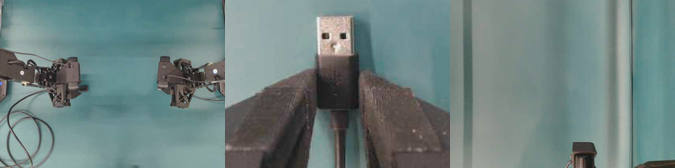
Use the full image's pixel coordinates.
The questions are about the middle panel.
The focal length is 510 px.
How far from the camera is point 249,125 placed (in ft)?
0.318

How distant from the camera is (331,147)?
0.548 ft

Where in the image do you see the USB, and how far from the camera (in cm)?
(335, 37), 16.2 cm

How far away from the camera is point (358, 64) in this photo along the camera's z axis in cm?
16.0

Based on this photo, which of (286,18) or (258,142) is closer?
(258,142)

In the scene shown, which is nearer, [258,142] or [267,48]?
[258,142]

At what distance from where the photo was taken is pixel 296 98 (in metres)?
0.117

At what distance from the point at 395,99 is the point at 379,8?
0.041m

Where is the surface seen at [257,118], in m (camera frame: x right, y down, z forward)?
(-0.016, 0.007, 0.101)

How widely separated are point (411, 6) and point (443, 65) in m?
0.020

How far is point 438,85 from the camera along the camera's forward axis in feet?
0.496

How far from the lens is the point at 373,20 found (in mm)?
149

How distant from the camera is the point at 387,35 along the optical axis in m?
0.150

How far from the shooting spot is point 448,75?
15.0cm

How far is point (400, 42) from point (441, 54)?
13mm

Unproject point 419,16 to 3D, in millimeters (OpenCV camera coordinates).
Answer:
(24, -20, 147)
